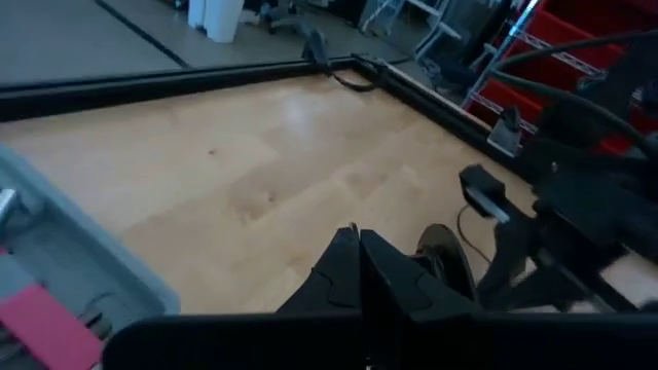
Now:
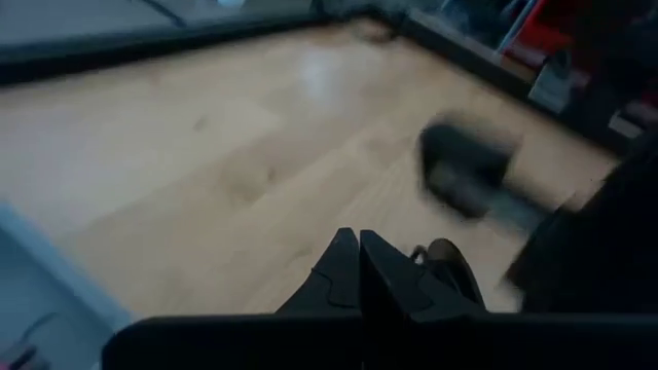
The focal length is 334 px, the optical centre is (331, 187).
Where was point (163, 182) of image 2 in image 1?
[183, 199]
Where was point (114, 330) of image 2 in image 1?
[162, 304]
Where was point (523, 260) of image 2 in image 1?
moved
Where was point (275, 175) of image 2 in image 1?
[273, 198]
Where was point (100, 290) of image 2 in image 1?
[149, 274]
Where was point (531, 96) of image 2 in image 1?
[489, 142]
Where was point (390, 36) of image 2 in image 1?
[369, 87]
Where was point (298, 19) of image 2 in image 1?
[291, 68]
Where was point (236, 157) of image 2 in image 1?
[241, 182]
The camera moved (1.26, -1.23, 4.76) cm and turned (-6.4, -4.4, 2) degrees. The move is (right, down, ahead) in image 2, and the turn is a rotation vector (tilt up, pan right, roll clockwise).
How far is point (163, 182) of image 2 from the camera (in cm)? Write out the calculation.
Same point in image 1: (183, 199)
Lens distortion: small
With the camera's turn undone = (183, 199) rotated by (6.4, 4.4, -2) degrees = (212, 166)
Shift in x = 212 - 163 = 49 px
Pixels from centre = 212 - 331 = -119 px
Depth = (focal length * move right - pixels from centre * move ahead) / shift = (334 * 1.26 - (-119) * 4.76) / 49 = (420.84 - (-566.44)) / 49 = 987.28 / 49 = 20.1 cm
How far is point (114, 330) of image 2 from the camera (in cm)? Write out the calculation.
Same point in image 1: (162, 304)
Lens distortion: small
With the camera's turn undone = (162, 304) rotated by (6.4, 4.4, -2) degrees = (201, 265)
Shift in x = 201 - 114 = 87 px
Pixels from centre = 201 - 331 = -130 px
Depth = (focal length * move right - pixels from centre * move ahead) / shift = (334 * 1.26 - (-130) * 4.76) / 87 = (420.84 - (-618.8)) / 87 = 1039.64 / 87 = 11.9 cm
